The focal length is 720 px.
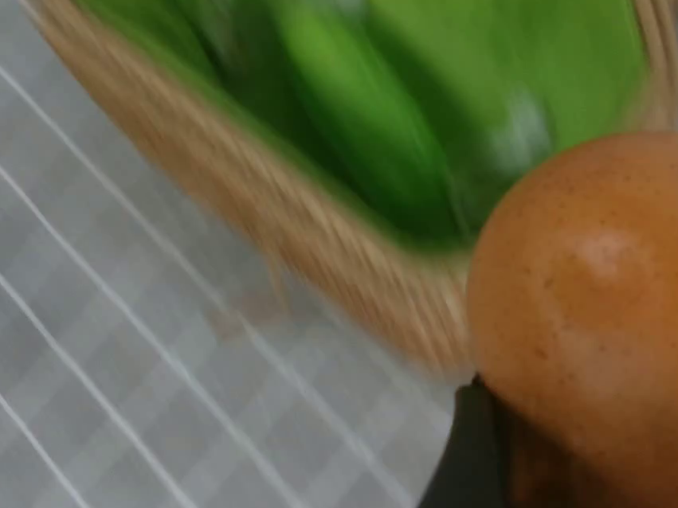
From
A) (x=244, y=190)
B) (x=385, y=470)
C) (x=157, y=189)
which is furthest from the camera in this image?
(x=157, y=189)

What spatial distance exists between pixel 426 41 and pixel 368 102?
45mm

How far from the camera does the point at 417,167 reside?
38.1 centimetres

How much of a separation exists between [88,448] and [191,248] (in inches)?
4.93

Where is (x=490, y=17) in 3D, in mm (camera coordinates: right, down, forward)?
(77, -120, 364)

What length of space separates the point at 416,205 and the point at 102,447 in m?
0.22

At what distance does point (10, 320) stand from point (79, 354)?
5.1cm

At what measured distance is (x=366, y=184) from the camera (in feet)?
1.29

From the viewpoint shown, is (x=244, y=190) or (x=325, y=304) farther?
(x=325, y=304)

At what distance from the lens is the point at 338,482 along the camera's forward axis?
38.1 cm

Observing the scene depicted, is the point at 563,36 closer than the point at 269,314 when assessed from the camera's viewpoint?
Yes

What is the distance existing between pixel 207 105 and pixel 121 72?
47 mm

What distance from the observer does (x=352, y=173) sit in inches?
15.63

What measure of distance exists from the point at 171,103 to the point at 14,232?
226mm

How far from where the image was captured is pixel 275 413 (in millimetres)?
401

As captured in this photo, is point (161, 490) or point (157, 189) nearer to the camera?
point (161, 490)

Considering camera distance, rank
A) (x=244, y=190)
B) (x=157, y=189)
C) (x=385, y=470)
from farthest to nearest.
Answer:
(x=157, y=189) → (x=385, y=470) → (x=244, y=190)

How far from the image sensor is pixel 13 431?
1.402ft

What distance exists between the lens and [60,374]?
435 mm

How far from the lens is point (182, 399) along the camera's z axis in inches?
16.35

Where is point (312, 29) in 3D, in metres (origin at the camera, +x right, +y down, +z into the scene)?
(-0.014, -0.123, 0.403)

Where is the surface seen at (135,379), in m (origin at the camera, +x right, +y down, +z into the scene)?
(-0.115, 0.072, 0.426)

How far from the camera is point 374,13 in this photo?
1.309 ft
